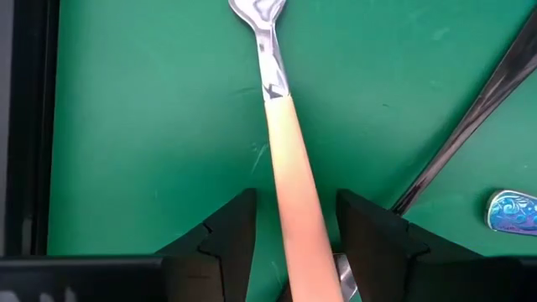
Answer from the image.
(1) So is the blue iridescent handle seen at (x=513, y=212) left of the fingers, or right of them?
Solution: Right
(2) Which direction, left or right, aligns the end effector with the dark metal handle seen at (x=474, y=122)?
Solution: Right
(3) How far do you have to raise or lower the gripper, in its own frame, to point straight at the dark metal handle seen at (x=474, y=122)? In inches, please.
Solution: 1.2in up
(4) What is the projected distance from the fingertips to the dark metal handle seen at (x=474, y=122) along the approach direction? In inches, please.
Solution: About 0.3in
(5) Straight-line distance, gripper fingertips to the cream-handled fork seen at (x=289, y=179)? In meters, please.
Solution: About 0.017m
